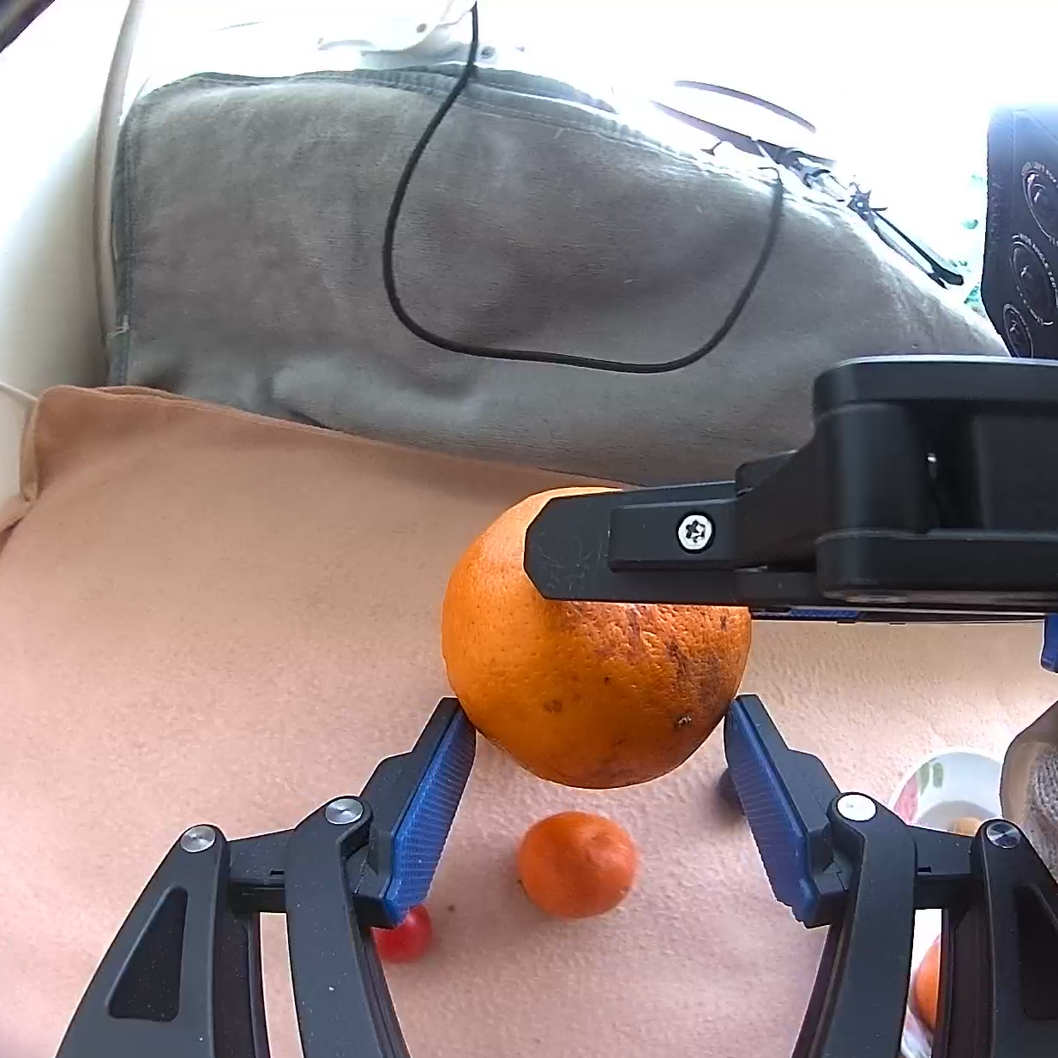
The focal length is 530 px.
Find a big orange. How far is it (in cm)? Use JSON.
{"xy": [594, 677], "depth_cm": 9.7}
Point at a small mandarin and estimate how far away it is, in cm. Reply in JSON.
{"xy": [579, 864], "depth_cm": 13.7}
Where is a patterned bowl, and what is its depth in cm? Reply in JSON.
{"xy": [954, 776], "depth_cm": 21.0}
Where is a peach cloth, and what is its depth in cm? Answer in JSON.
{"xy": [183, 600], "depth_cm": 16.9}
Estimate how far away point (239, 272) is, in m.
0.184
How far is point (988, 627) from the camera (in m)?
0.355
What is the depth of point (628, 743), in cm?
10.1
